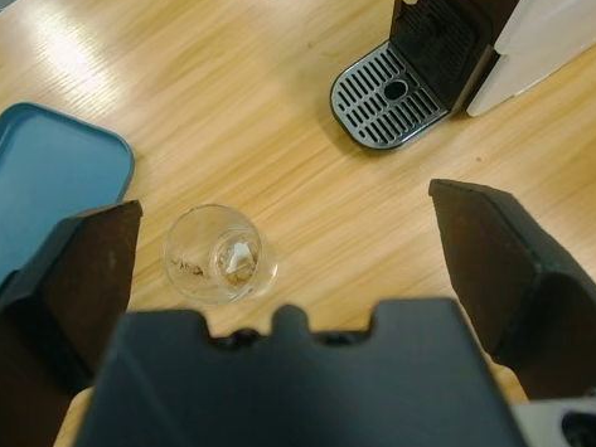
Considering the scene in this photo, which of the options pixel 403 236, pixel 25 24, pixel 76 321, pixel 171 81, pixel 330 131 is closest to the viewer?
pixel 76 321

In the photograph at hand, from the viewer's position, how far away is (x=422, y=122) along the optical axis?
0.31m

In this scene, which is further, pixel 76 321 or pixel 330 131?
pixel 330 131

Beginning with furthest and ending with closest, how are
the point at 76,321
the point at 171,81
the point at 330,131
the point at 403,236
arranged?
1. the point at 171,81
2. the point at 330,131
3. the point at 403,236
4. the point at 76,321

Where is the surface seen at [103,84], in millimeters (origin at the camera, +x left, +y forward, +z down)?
(204, 388, -146)

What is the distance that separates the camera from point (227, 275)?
1.104ft

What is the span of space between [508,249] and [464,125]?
0.936ft

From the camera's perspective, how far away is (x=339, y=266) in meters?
0.33

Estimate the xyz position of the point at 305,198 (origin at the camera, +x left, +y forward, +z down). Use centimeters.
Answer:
(-0.7, 34.1, -2.3)

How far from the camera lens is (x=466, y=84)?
271 millimetres

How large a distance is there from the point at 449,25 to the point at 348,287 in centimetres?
20.6

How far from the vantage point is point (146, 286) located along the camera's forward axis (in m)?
0.35

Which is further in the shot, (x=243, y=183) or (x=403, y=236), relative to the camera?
(x=243, y=183)

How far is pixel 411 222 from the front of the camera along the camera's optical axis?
32.5 cm

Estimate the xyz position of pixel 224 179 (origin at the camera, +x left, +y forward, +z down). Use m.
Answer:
(0.070, 0.354, -0.042)

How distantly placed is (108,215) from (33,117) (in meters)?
0.39

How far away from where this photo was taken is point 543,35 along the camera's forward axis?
0.773 feet

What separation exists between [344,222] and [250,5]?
9.58 inches

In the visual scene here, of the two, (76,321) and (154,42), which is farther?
(154,42)

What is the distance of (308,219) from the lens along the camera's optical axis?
0.34 m

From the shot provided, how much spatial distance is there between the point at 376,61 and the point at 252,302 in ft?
0.78

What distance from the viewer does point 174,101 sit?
1.230 ft

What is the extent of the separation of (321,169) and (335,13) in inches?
6.21
